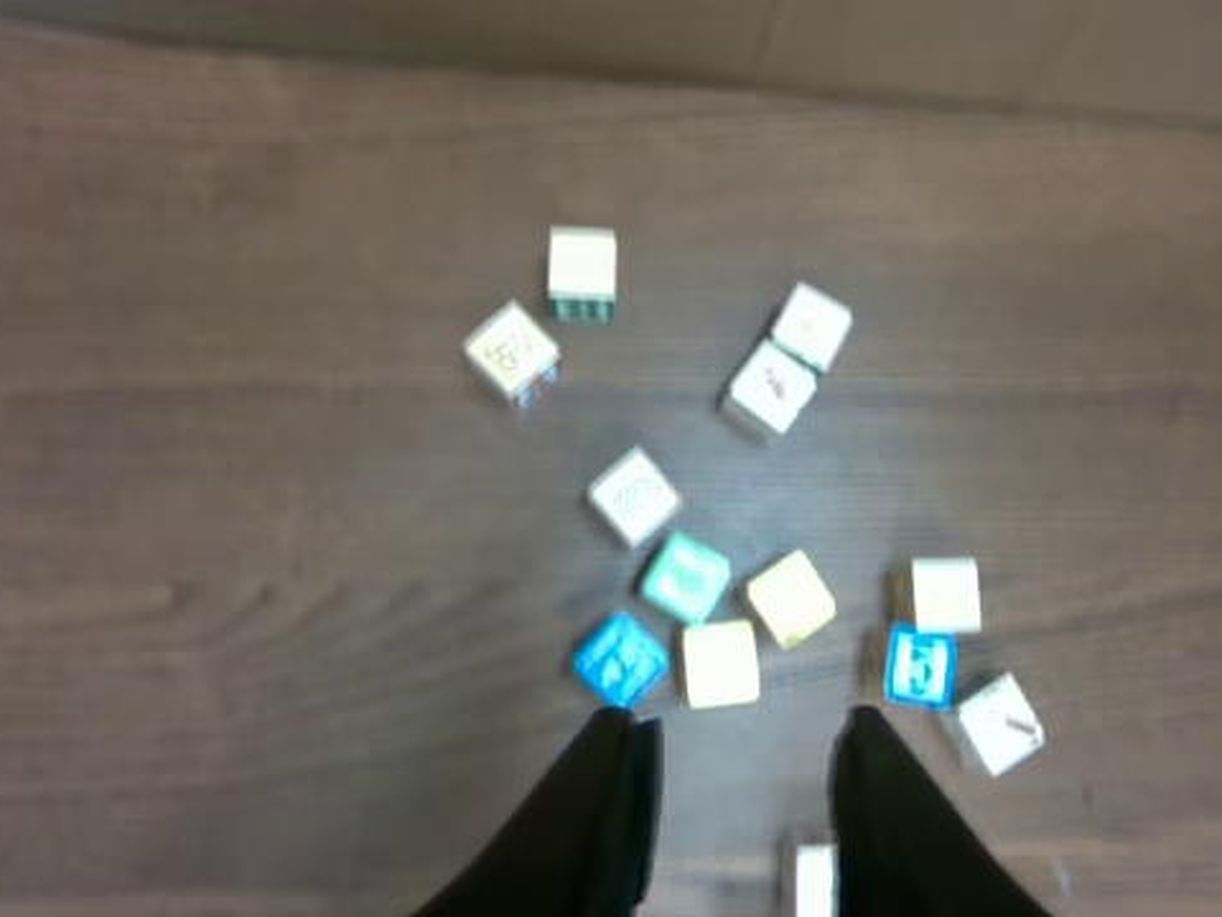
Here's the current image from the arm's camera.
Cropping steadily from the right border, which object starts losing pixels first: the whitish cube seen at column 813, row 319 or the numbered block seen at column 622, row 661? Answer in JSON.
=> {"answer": "the whitish cube"}
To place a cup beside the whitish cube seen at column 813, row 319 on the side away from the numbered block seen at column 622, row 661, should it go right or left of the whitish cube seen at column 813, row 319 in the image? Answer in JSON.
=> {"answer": "right"}
